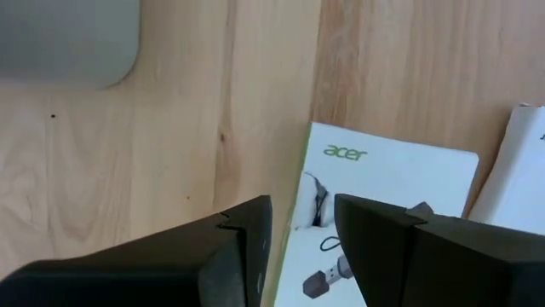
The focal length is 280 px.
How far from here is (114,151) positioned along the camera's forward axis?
0.496 ft

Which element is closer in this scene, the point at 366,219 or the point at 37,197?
the point at 366,219

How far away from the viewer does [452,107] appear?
0.498 feet

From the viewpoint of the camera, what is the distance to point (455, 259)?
1.88 inches

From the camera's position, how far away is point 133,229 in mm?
158

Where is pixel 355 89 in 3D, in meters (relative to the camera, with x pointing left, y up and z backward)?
(-0.044, 0.036, -0.149)

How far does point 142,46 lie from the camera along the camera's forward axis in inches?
5.68

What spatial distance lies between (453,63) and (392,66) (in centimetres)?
3.3

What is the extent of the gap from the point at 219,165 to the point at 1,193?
0.406 ft

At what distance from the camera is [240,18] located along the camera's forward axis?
0.469 ft

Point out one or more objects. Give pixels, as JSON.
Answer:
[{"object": "white square packet", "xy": [383, 196]}]

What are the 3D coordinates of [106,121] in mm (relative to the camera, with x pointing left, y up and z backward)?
(91, 19, -149)

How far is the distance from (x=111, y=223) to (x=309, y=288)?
0.12 metres

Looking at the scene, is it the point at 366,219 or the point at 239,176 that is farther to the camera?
the point at 239,176

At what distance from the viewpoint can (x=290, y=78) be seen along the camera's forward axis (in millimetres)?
148

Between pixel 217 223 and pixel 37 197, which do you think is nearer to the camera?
pixel 217 223

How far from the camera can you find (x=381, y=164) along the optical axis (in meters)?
0.14

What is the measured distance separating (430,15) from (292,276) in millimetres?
157
